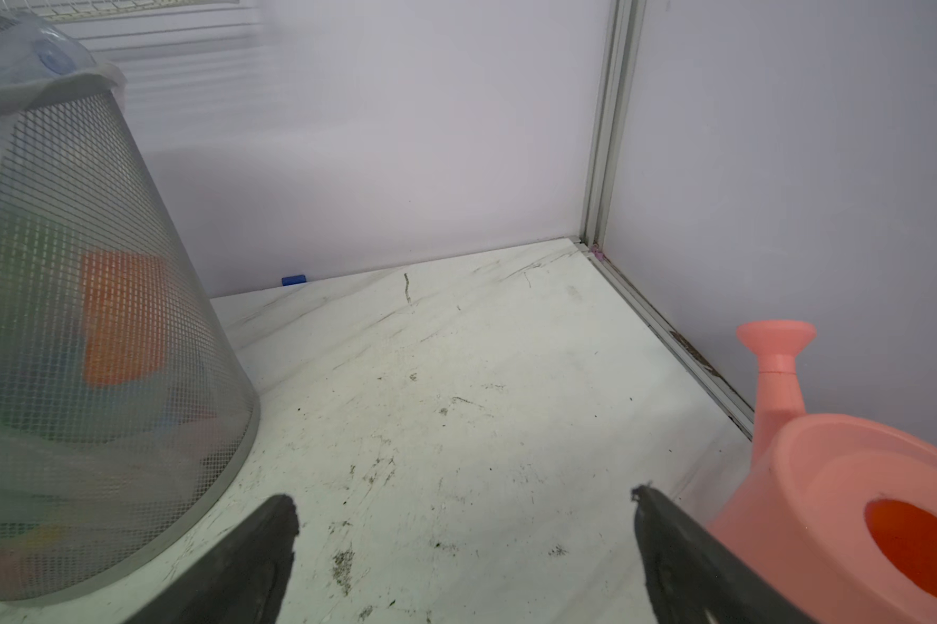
Do I correct left or right to get aligned with the pink watering can?
Answer: Right
How far is the pink watering can from the tool's pointing line, up or down, in the wrist camera image (cm)?
Answer: Down by 6.1 cm
Ignoring left-right and up-down, how far ahead of the fingers along the gripper's pointing direction is the pink watering can (cm)?
Answer: 3.7 cm
